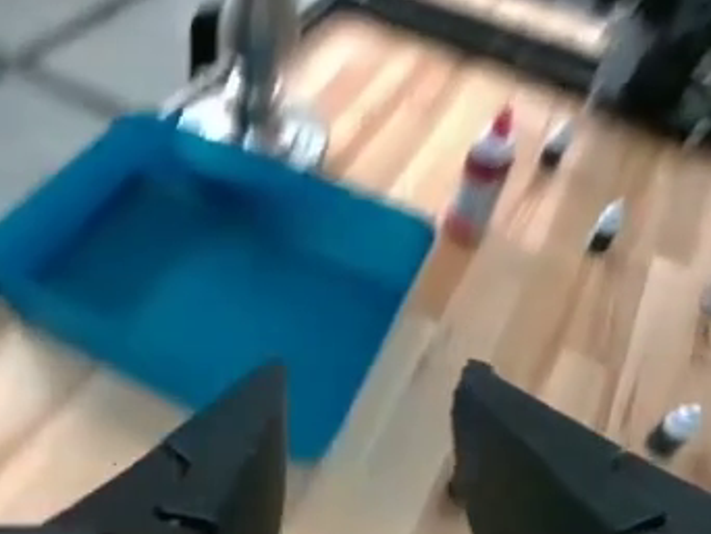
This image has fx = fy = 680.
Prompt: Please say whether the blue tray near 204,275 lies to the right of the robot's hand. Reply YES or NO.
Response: NO.

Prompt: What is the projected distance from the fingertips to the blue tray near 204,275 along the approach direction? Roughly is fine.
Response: About 0.37 m along the axis.

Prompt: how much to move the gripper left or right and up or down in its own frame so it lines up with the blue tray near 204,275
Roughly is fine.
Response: Move 0.10 m left and 0.11 m down.

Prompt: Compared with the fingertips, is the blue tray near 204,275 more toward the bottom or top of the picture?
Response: The blue tray near 204,275 is closer to the top edge than the fingertips.

